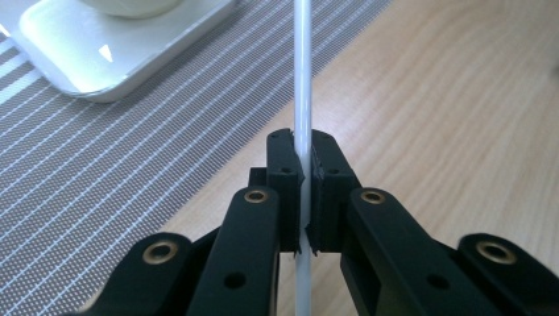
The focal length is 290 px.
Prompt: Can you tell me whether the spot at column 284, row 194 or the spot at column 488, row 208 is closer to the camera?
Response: The nearer one is the spot at column 284, row 194.

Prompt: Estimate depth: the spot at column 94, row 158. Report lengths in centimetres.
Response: About 17.6 cm from the camera.

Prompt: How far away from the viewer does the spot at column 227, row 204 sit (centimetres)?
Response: 16.1 cm or so.

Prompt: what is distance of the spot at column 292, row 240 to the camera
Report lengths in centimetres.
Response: Somewhere near 8.6 cm.

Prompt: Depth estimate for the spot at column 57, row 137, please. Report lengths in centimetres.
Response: The camera is 18.3 cm from the spot at column 57, row 137.

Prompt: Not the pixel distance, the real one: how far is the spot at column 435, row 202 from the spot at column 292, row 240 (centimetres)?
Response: 10.8 cm

